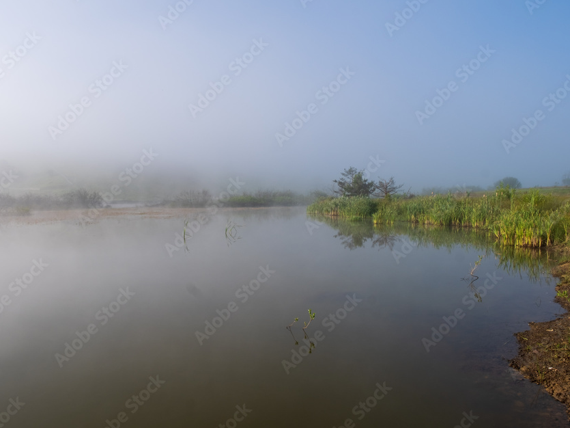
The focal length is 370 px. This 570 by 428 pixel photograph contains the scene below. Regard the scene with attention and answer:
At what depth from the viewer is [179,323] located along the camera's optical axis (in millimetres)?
4586

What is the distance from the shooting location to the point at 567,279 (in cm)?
634

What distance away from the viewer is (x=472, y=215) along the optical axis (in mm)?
15194

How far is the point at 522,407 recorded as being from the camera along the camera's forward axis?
2.91 metres

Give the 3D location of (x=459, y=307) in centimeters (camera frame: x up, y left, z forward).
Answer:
(-131, -245, 535)

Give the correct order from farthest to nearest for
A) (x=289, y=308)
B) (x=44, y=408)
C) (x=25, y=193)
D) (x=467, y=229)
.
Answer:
(x=25, y=193)
(x=467, y=229)
(x=289, y=308)
(x=44, y=408)

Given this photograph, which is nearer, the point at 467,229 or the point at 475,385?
the point at 475,385

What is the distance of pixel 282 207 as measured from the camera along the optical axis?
35.3m

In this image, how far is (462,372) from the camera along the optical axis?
346 cm

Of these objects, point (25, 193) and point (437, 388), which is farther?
point (25, 193)

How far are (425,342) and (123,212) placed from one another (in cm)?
2204

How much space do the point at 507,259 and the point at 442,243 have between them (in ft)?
9.06

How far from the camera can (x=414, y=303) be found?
5522 millimetres

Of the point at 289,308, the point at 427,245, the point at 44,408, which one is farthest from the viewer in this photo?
the point at 427,245

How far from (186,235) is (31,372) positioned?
363 inches

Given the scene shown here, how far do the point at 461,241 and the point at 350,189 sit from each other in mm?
20455

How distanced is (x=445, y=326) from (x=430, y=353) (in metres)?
0.90

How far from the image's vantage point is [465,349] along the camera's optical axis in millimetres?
3975

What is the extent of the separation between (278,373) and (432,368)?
1433 millimetres

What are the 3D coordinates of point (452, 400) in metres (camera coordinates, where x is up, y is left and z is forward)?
(-1.47, -1.32, 2.99)

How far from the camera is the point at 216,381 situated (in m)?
3.23

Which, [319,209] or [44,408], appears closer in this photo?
[44,408]

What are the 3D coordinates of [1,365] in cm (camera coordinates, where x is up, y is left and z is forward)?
(-146, 274, 346)
